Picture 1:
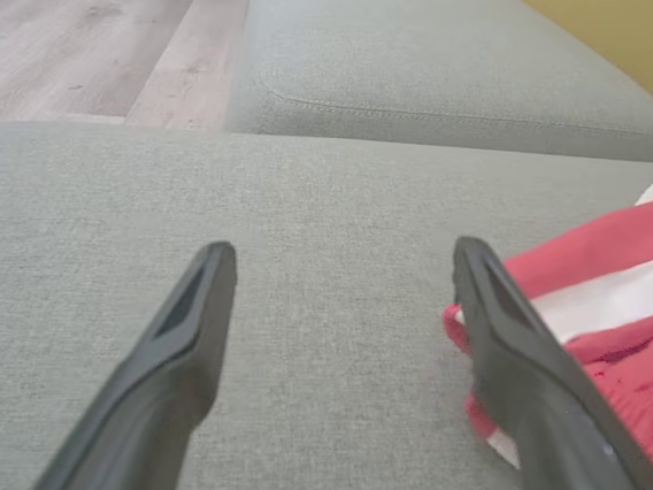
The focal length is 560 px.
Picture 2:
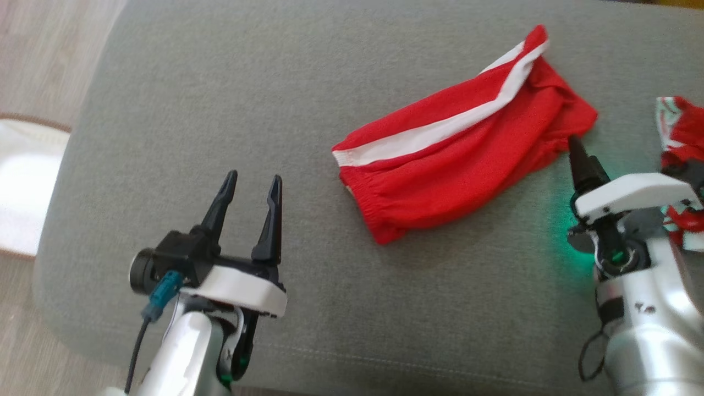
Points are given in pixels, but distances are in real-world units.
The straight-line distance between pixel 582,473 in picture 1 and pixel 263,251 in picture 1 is 9.7 in.
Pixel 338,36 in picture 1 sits 27.5 in from the camera.
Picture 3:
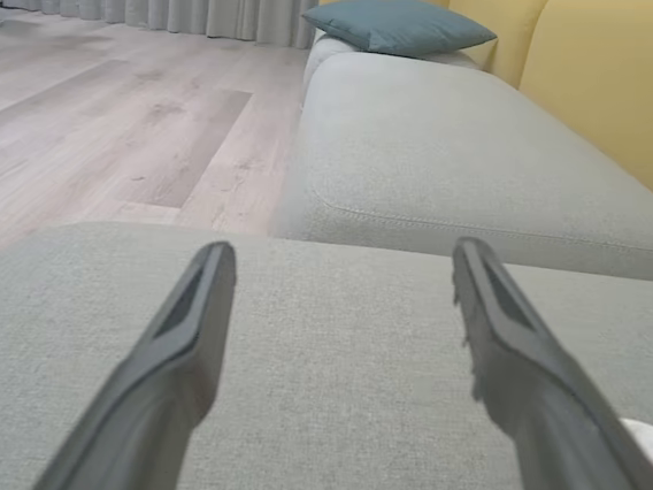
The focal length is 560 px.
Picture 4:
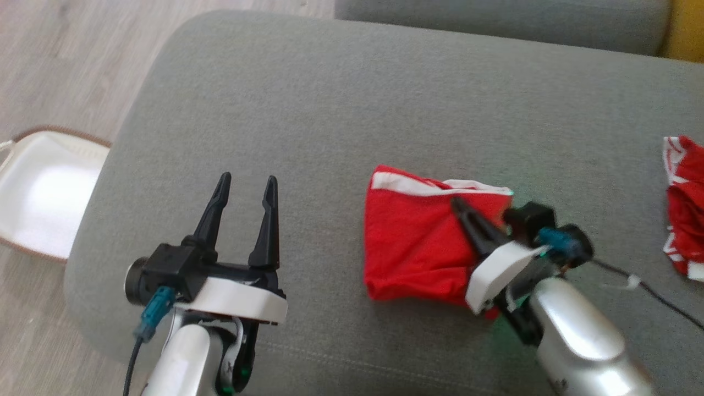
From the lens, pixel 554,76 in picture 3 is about 54.1 in away.
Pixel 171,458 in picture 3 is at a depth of 2.9 in.
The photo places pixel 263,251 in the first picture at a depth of 11.9 in.
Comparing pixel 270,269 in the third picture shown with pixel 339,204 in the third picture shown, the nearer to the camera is pixel 270,269 in the third picture shown.
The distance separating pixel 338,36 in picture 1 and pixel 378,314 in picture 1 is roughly 20.5 in.
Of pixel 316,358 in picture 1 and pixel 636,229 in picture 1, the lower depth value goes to pixel 316,358 in picture 1.
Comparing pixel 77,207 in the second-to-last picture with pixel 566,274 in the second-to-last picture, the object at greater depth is pixel 77,207 in the second-to-last picture.
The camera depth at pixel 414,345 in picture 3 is 14.5 in.
